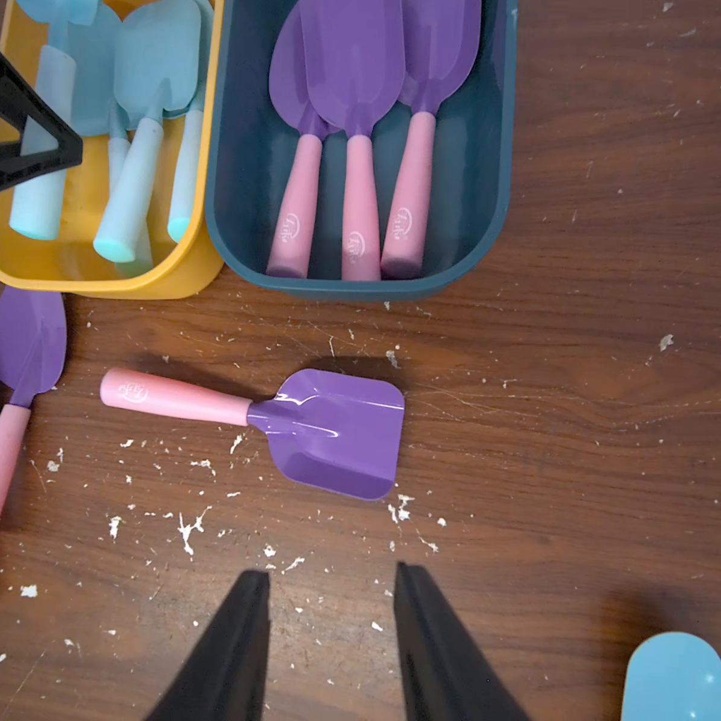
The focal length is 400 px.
distance camera the purple shovel located at column 328, row 422
Give it in metres. 0.263
Would the hand remain short of the pink handle located at column 128, row 389 following a 0.25 metres forward move along its axis? no
Determine the left-right offset of the purple shovel located at column 328, row 422 from the fingertips. Give it in metres. 0.006 right
Checking alignment with the pink handle located at column 128, row 389: does the arm go left or right? left
